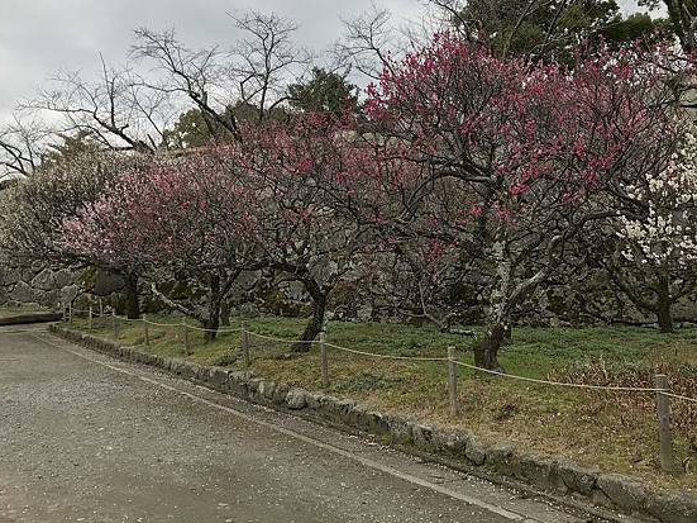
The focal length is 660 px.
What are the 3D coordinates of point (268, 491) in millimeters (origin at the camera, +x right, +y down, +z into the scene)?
(-679, 1961, 5607)

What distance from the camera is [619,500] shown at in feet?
16.3

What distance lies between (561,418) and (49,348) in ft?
43.5

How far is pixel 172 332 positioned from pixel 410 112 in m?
9.30

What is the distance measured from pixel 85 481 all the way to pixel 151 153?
17251 millimetres

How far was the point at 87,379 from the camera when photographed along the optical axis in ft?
37.8

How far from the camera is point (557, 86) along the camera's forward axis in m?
9.06

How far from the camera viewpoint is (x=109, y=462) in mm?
6541

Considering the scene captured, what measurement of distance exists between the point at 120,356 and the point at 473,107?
9986mm

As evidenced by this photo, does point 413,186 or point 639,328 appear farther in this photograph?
point 639,328

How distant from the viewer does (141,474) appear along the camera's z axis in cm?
614

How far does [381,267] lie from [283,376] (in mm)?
3788

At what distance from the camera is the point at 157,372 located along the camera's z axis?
12144 millimetres

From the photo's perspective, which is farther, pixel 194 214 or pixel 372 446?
pixel 194 214

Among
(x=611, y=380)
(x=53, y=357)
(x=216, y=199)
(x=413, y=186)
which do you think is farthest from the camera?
(x=53, y=357)

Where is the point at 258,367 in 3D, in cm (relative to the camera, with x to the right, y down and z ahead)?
(-139, 165, 1023)

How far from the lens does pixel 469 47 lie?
30.0 feet

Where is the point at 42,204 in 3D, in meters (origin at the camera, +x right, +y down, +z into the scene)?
(-8.58, -1.59, 18.50)

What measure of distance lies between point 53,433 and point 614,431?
20.2ft

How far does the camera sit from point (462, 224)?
31.3 feet

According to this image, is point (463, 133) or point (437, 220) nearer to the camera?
point (463, 133)

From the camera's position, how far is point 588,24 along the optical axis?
799 inches

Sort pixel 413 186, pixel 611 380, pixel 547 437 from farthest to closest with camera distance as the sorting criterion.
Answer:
pixel 413 186
pixel 611 380
pixel 547 437
